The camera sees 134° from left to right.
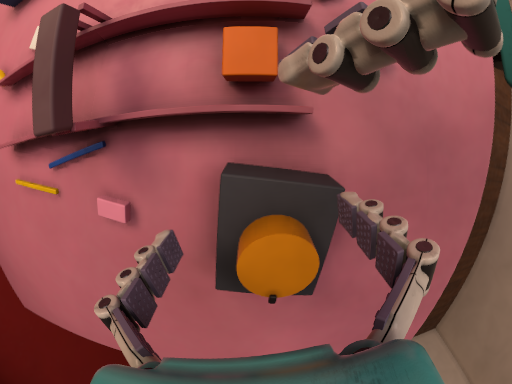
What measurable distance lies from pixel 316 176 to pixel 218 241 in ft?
0.372

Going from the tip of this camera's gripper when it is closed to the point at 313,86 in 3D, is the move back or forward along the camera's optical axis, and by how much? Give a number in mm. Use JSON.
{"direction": "back", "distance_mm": 70}

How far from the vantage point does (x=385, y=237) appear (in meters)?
0.084

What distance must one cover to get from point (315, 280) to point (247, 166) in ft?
0.460

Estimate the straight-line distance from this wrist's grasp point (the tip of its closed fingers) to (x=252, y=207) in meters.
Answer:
0.040

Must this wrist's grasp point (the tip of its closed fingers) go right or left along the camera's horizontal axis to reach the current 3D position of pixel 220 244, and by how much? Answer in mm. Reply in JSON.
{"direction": "left", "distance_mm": 33}

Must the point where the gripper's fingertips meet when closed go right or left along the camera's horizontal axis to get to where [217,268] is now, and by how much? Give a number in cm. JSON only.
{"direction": "left", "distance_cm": 3.8}

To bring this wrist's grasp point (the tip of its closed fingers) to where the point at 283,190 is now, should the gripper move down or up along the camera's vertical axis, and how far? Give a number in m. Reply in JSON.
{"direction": "up", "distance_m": 0.025}

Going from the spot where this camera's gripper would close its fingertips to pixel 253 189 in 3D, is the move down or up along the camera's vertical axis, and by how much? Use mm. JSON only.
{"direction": "up", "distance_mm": 26}

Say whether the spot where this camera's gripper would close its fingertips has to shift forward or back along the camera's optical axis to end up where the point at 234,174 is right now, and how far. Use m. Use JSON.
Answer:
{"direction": "forward", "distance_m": 0.031}

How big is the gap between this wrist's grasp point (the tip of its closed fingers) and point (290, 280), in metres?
0.064

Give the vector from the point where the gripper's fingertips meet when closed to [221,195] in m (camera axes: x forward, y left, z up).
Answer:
(0.035, 0.029, 0.021)

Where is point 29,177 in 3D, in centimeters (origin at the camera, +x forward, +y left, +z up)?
(22.1, 37.5, 2.4)

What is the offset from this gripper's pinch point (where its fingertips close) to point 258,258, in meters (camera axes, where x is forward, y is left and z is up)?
(0.017, -0.002, -0.028)

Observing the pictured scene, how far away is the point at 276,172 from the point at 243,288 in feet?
0.415

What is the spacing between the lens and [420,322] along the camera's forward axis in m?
0.349

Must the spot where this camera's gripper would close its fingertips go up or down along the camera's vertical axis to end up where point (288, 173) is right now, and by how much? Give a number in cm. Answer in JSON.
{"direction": "up", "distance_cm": 4.2}

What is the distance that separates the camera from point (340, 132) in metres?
0.214

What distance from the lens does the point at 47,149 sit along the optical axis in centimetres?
20.9

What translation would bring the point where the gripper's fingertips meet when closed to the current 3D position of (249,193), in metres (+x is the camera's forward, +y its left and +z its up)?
(0.034, 0.005, 0.023)
